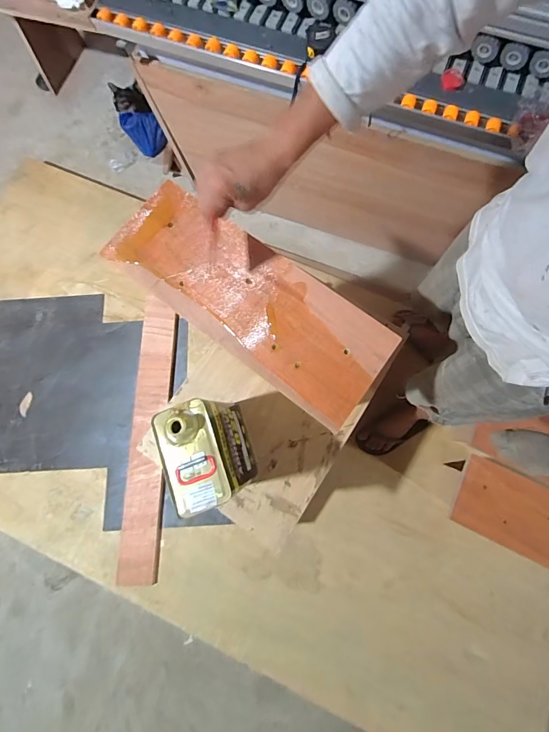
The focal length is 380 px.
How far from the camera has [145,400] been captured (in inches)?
54.64

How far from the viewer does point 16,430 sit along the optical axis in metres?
1.463

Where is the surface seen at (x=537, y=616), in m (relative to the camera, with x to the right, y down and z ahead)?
(0.778, 0.719, 1.127)

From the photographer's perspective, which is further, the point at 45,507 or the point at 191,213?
the point at 45,507

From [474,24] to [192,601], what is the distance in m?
1.465

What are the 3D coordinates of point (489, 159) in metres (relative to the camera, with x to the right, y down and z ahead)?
(0.496, -0.479, 0.748)

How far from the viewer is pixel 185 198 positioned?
0.610 metres

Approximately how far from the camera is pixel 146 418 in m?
1.369

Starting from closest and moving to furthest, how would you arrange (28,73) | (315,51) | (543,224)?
(543,224) → (315,51) → (28,73)

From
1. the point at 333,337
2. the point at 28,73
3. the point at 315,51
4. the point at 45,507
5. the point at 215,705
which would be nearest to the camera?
the point at 333,337

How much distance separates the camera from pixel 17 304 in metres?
1.538

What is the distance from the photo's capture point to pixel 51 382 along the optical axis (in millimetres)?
1478

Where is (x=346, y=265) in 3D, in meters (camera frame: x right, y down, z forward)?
(0.288, -0.406, 1.402)

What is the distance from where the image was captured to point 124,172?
1.592 metres

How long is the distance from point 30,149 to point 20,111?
0.218 meters

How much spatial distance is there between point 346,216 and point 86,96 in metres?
1.364

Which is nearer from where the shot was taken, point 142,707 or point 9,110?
point 142,707

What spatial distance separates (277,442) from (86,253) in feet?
3.773

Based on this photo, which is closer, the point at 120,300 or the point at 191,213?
the point at 191,213

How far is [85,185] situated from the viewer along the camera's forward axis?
1569mm

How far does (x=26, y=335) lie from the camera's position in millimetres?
1507

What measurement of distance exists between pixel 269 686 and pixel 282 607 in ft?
0.644

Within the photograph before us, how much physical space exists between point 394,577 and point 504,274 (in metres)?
1.119
